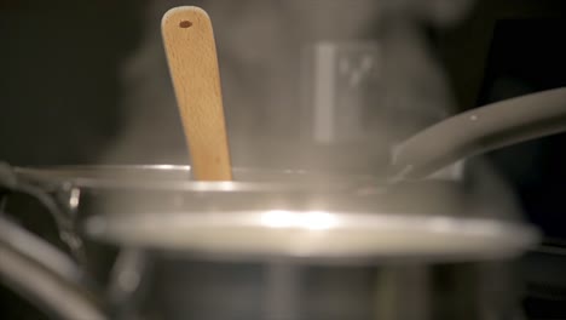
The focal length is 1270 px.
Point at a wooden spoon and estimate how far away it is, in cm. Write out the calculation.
Position in the image: (197, 90)
Opposite edges: (183, 6), (214, 180)
Span in pixels = √((214 - 183)² + (180 - 6)²) = 177 px
Actual span ≈ 11.5 cm
Distance from the camera = focal length · actual span / span in pixels = 1270 · 11.5 / 177 = 82.5 cm
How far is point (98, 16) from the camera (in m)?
1.034
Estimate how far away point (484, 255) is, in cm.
60.9
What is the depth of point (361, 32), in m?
1.034
